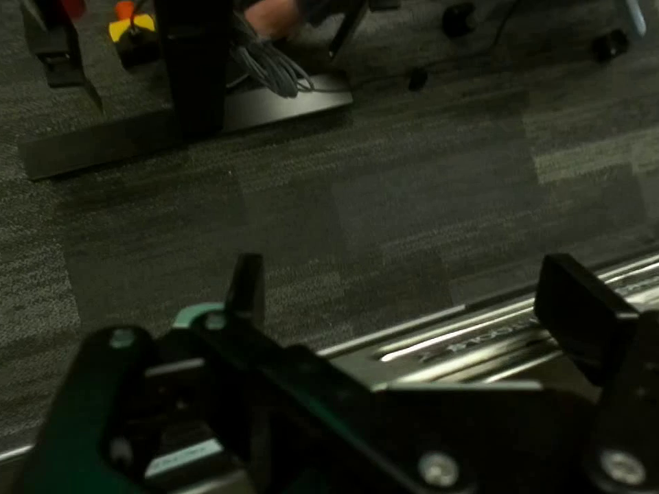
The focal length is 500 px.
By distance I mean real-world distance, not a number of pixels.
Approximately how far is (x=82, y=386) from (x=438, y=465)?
63 millimetres

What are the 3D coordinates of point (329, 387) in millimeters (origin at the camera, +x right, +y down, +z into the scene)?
(0, 24, 87)

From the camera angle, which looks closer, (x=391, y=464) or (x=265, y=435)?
(x=391, y=464)

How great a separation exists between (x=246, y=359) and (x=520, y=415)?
0.051m

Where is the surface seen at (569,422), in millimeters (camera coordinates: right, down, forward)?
(42, 31, 90)

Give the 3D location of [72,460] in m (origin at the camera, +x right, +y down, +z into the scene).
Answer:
(-0.039, 0.032, 0.074)

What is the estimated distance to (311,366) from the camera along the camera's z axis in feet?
0.302

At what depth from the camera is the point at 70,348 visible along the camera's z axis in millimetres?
1058

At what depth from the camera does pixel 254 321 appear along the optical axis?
0.436ft

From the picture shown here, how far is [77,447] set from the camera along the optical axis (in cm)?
7.7

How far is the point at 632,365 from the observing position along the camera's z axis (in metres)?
0.098

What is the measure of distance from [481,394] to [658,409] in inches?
1.10

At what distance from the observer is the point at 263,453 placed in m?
0.100

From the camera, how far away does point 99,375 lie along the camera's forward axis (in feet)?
0.304

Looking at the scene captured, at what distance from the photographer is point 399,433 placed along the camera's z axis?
0.243 feet

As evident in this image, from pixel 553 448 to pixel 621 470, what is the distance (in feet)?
0.046

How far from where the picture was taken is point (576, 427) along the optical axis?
8.7cm

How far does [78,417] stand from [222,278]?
1084 millimetres
